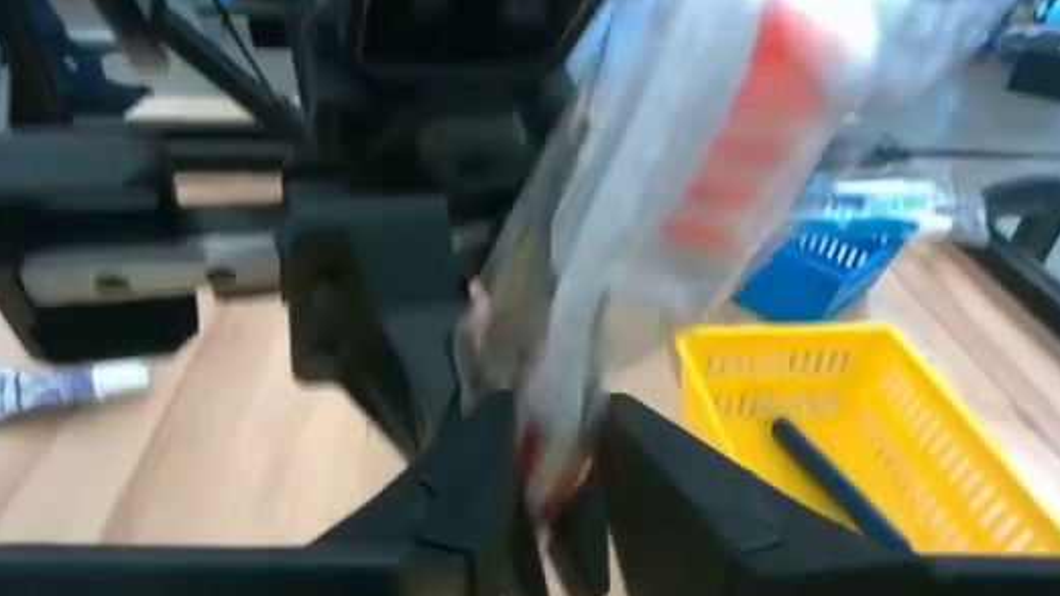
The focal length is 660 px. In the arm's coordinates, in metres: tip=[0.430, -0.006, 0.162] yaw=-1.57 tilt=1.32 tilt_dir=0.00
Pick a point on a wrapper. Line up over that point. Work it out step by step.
Wrapper: at (678, 198)
Spot straight below the gripper: (571, 415)
Offset right in the picture ≈ 0.010 m
Offset up in the picture ≈ -0.005 m (as if seen from straight overhead; perspective puts the point's pixel above the landing spot)
Picture right, in the arm's axes = (cos(yaw), sin(yaw)) = (cos(-1.57), sin(-1.57)) = (0.001, -1.000)
Picture up, in the arm's axes = (-sin(yaw), cos(yaw)) = (1.000, 0.001)
Move = offset right * picture right + offset up * picture up = 0.010 * (0.001, -1.000) + (-0.005) * (1.000, 0.001) = (-0.005, -0.010) m
Goal = tip + move = (0.430, -0.006) + (-0.005, -0.010) = (0.425, -0.016) m
Length of the move = sqrt((-0.005)^2 + (-0.010)^2) = 0.011 m
Lined up to begin with (within 0.02 m)? 0.011 < 0.02, so yes
